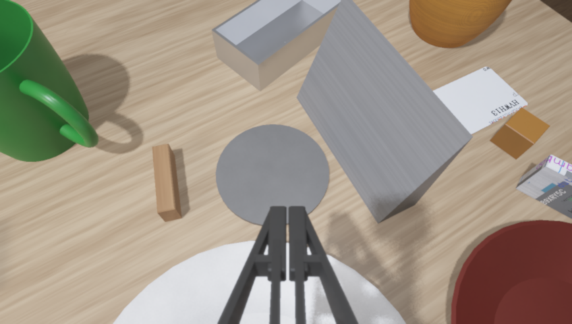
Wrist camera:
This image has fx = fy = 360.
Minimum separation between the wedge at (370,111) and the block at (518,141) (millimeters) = 94
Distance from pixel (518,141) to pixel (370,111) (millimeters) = 133
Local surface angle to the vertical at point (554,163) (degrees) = 90
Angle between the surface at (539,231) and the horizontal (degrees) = 34
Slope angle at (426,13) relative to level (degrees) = 81
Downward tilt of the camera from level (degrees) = 61
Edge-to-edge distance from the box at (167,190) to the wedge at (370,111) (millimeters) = 120
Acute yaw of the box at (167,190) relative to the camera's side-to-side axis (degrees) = 76
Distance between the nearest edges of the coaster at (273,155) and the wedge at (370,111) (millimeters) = 8
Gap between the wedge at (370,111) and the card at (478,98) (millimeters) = 67
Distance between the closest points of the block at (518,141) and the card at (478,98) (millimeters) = 6
